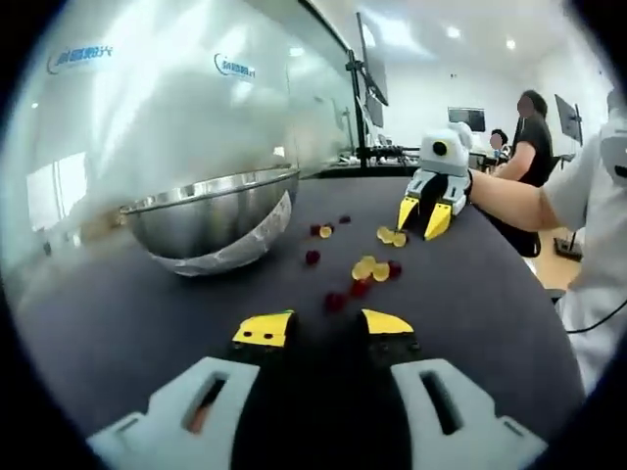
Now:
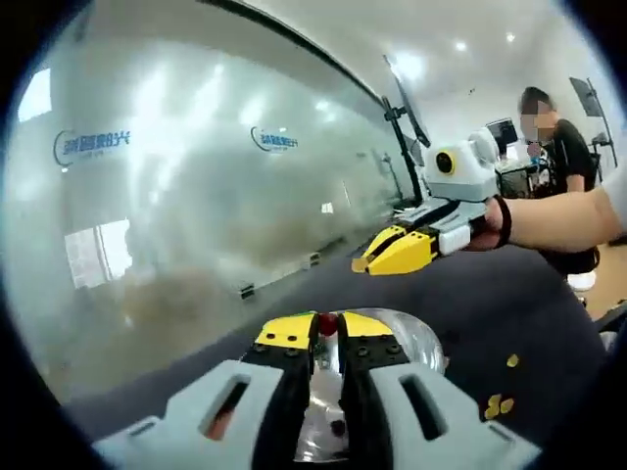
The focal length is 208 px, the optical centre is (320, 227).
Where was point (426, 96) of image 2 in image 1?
[404, 65]
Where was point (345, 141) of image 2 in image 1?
[304, 83]
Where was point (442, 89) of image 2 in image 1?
[422, 65]
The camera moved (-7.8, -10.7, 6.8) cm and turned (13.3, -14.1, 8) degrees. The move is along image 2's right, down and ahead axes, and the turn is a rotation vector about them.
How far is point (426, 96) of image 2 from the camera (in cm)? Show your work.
Same point in image 1: (404, 65)
Lens distortion: too large to triangulate
Estimated depth ≈ 273.8 cm
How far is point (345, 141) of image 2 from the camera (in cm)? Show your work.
Same point in image 1: (304, 83)
Lens distortion: too large to triangulate
Estimated depth ≈ 126.1 cm
